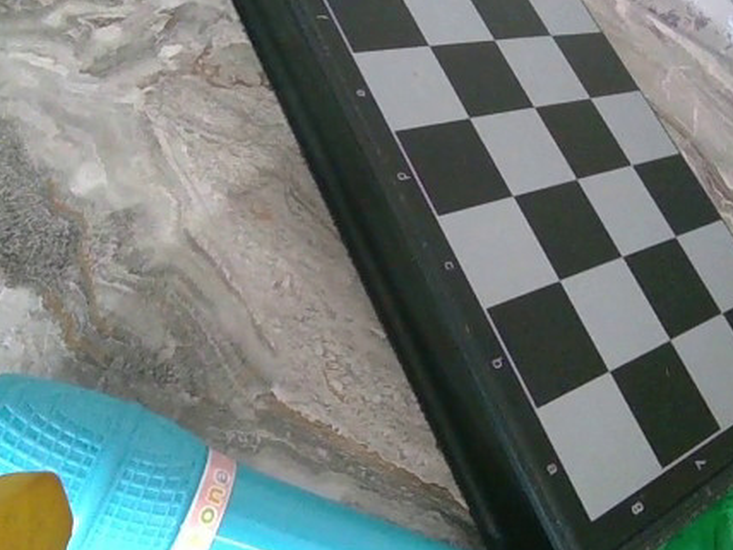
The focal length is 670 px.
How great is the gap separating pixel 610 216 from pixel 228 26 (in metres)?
0.194

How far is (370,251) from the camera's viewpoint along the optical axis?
273mm

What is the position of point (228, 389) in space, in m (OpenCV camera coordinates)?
(-0.048, 0.040, 0.239)

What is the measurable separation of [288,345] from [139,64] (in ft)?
0.444

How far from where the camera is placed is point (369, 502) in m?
0.241

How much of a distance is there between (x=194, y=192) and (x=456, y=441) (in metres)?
0.140

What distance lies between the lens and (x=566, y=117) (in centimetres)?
31.0

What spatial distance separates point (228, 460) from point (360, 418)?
6.7 centimetres

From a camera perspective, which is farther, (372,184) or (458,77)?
(458,77)

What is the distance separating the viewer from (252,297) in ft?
0.844

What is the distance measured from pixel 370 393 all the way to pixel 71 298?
112 millimetres

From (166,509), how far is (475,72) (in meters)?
0.219

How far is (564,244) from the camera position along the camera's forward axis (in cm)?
27.4

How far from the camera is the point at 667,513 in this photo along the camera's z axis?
0.775ft

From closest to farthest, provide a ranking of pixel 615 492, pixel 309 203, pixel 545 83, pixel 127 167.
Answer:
1. pixel 615 492
2. pixel 127 167
3. pixel 309 203
4. pixel 545 83

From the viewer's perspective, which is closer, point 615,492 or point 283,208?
point 615,492

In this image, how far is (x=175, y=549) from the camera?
0.587ft

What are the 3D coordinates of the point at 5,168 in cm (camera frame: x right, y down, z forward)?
(-12.9, -3.8, 24.3)

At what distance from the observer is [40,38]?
0.886 feet

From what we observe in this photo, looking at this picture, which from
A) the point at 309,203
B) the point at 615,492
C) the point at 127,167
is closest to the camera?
the point at 615,492

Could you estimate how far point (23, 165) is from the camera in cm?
24.5

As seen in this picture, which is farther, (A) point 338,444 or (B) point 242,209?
(B) point 242,209

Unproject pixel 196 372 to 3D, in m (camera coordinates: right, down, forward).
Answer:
(-0.059, 0.034, 0.238)
